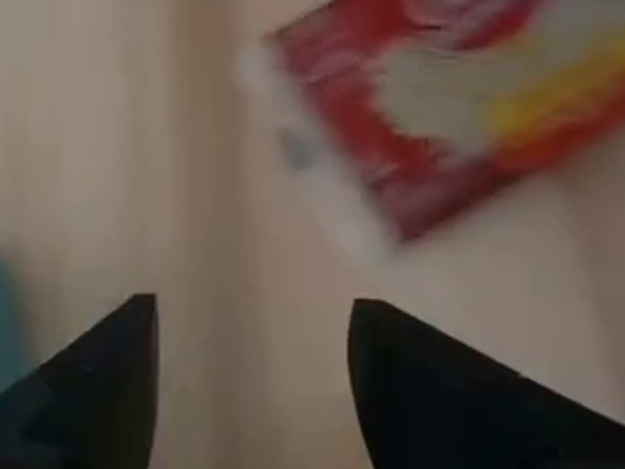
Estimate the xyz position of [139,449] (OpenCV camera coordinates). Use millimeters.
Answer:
(-23, 29, 85)

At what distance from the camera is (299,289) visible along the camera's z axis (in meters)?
0.24

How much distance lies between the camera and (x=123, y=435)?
0.07m

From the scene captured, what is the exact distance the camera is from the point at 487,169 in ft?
0.79

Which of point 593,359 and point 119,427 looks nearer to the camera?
point 119,427

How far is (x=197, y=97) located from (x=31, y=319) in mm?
115

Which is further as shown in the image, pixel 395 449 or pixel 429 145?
pixel 429 145

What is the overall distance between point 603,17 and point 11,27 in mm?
257

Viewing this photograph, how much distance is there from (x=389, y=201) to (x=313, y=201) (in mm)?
30

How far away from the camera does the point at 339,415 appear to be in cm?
22.7

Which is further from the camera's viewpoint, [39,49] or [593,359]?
[39,49]

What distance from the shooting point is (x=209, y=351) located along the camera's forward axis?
23.7 centimetres

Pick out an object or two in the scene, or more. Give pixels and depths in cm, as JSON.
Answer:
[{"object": "bag", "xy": [521, 51], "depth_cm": 25.5}]

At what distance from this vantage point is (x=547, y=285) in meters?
0.24

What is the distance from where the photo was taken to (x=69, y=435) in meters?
0.06

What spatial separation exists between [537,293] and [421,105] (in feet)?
0.26

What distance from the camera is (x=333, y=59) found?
10.17 inches

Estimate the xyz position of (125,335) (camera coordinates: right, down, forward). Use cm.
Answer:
(-2.5, 1.3, 8.3)
